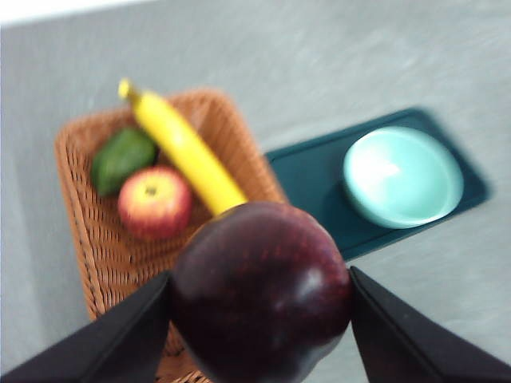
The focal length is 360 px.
Query: How far sideways must you move the gripper to be aligned with the banana seen at column 188, row 152? Roughly is fine.
Result: 79 mm to the left
Query: State the distance between the gripper fingertips and the green fruit seen at column 122, row 156. Roughly is fine.
Result: 291 mm
Query: Ignoring left-right and up-down, how far ahead of the fingers along the approach axis is the wicker basket seen at column 81, row 240? Roughly is fine.
Result: 188 mm
Query: The gripper tips — how far from the plum seen at column 263, row 291? Roughly is fine.
Result: 28 mm
Query: Horizontal alignment with the wicker basket seen at column 81, row 240 requires moving which way, left or right?
Result: Left
Query: Horizontal alignment with the red apple seen at column 153, row 202 requires moving which way, left or right?
Result: Left
Query: What distance along the pointing axis separates the jaws from the red apple seen at column 153, row 202? Roughly is fine.
Result: 204 mm
